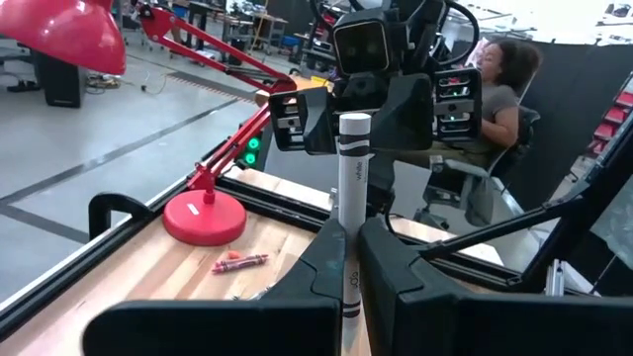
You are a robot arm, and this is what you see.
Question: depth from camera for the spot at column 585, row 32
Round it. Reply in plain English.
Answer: The spot at column 585, row 32 appears at a camera distance of 3.53 m.

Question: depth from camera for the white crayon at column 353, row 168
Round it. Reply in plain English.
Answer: The white crayon at column 353, row 168 appears at a camera distance of 0.09 m.

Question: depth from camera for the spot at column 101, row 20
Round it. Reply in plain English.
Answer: The spot at column 101, row 20 appears at a camera distance of 0.35 m.

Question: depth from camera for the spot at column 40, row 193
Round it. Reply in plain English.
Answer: The spot at column 40, row 193 appears at a camera distance of 1.88 m.

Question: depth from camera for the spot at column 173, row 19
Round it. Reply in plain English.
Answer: The spot at column 173, row 19 appears at a camera distance of 0.41 m.

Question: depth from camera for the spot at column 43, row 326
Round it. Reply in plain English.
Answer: The spot at column 43, row 326 appears at a camera distance of 0.36 m.

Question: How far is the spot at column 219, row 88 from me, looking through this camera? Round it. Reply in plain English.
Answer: Looking through the camera, the spot at column 219, row 88 is about 5.01 m away.

